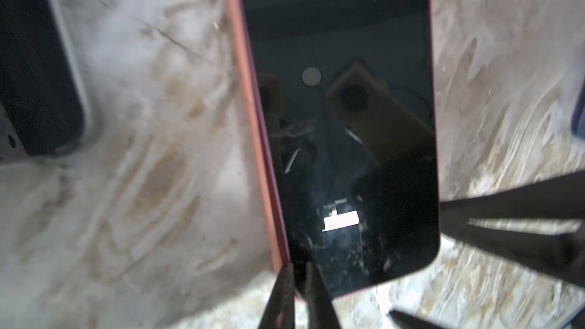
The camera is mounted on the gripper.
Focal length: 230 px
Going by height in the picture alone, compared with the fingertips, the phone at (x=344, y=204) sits higher.
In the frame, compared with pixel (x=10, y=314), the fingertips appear higher.
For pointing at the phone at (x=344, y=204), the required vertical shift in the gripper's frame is up.
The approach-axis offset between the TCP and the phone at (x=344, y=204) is 1.4 centimetres.
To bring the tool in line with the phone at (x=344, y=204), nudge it right.
